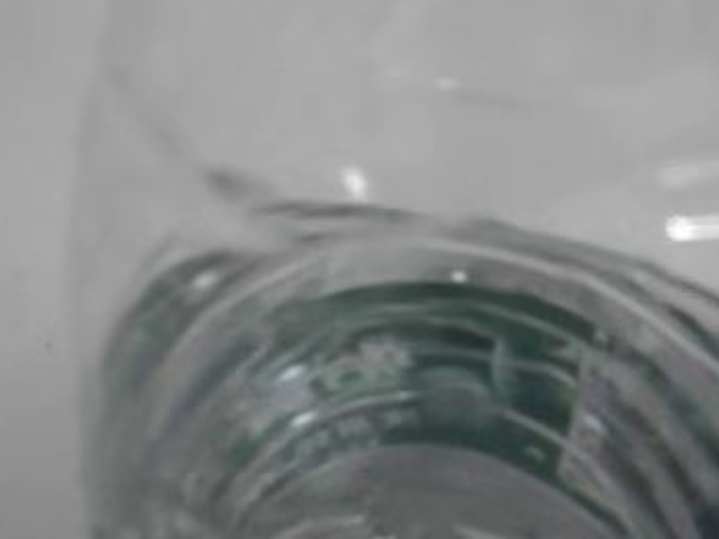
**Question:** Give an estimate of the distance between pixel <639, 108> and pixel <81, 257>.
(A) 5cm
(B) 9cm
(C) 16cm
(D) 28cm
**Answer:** C

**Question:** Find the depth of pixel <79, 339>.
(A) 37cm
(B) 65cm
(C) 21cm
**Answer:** C

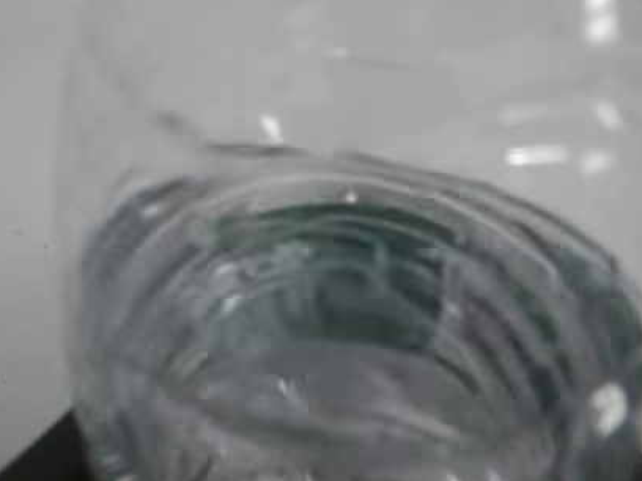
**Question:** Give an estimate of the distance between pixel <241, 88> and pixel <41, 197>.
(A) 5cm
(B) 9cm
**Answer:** B

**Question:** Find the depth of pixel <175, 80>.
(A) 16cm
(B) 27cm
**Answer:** B

